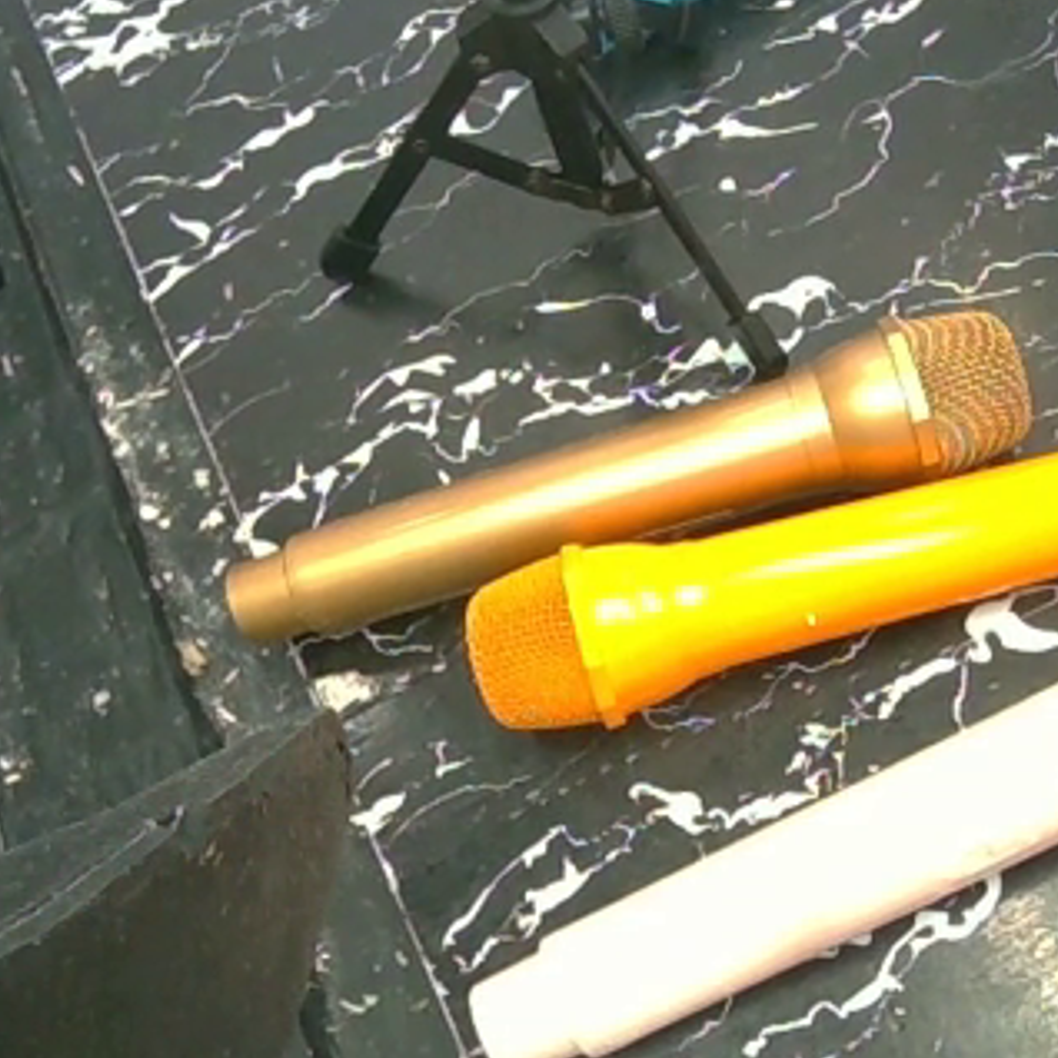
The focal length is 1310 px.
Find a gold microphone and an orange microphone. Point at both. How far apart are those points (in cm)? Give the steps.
Gold microphone: at (916, 400), depth ≈ 34.8 cm
Orange microphone: at (593, 633), depth ≈ 32.7 cm
Difference in the image plane ≈ 10.4 cm
Depth difference = 34.8 - 32.7 = 2.1 cm
Straight-line distance = √(difference in the image plane² + depth difference²) = √(10.4² + 2.1²) = 10.6 cm
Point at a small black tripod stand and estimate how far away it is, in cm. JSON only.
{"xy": [540, 34], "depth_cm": 36.6}
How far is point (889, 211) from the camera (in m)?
0.43
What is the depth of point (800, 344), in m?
0.41
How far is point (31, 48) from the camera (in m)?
0.55
